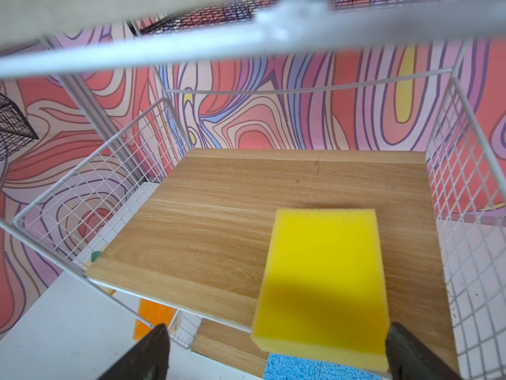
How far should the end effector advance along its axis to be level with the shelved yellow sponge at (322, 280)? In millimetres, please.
It's 39 mm.
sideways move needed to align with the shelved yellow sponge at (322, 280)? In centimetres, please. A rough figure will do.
Around 3 cm to the right.
